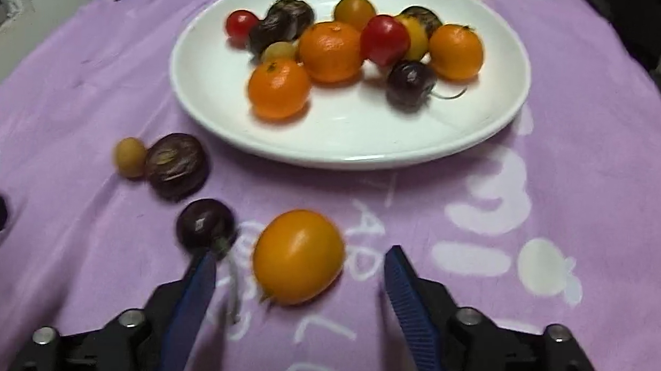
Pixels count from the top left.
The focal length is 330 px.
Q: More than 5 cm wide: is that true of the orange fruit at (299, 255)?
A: no
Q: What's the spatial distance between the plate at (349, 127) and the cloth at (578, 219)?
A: 14.8 cm
